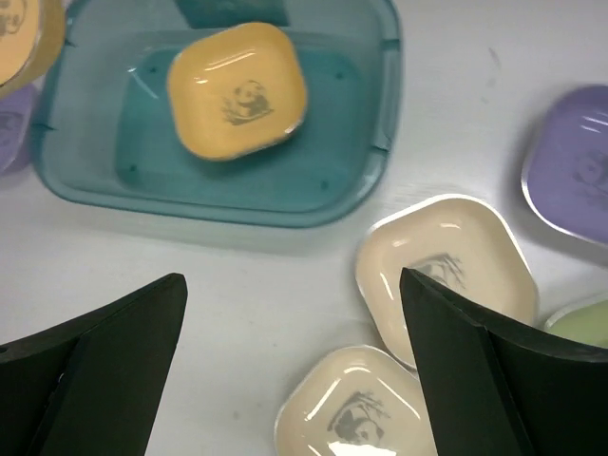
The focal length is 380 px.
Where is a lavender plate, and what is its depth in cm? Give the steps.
Location: (564, 178)
Edge pixels: (564, 97), (564, 232)
Size in the image = 232 - 97 = 135 px
Real size ≈ 12.6 cm
Depth = focal length × real size / size in the image = 380 × 12.6 / 135 = 35.5 cm
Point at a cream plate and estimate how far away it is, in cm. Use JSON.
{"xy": [452, 237], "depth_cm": 37.2}
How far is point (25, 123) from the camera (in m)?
0.489
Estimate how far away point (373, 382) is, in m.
0.366
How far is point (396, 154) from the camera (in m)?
0.395
